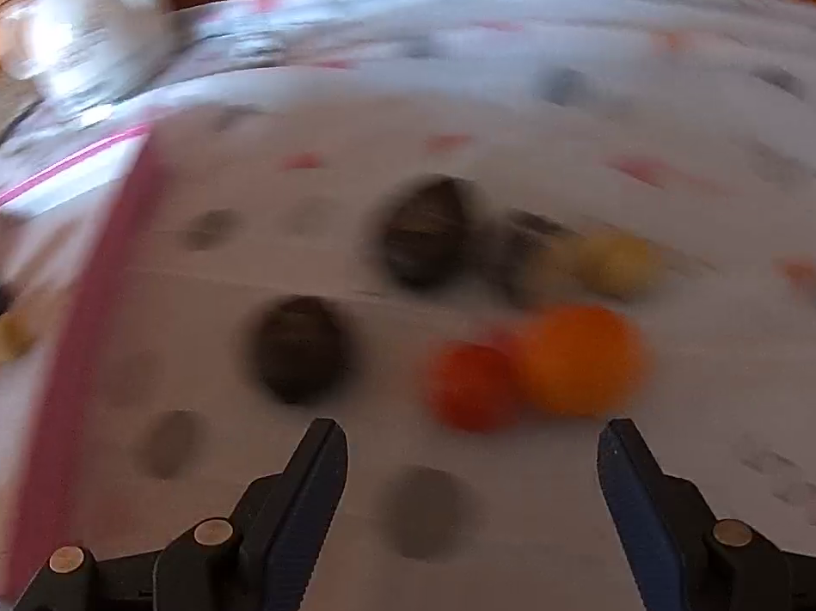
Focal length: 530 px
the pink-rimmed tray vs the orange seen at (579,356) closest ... orange
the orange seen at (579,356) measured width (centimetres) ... 3.9
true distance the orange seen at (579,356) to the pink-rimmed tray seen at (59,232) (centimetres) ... 34.3
